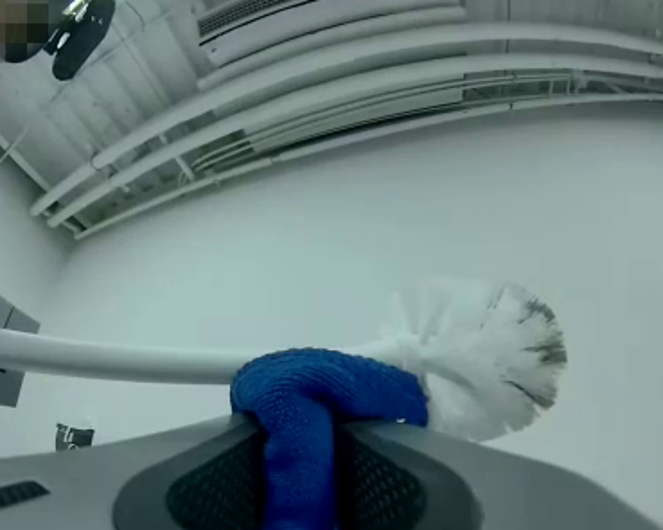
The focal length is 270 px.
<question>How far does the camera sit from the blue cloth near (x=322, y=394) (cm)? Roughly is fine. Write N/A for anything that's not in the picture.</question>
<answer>approx. 9 cm</answer>
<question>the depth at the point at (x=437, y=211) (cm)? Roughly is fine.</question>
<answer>approx. 108 cm</answer>
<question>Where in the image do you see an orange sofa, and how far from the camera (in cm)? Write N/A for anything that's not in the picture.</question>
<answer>N/A</answer>
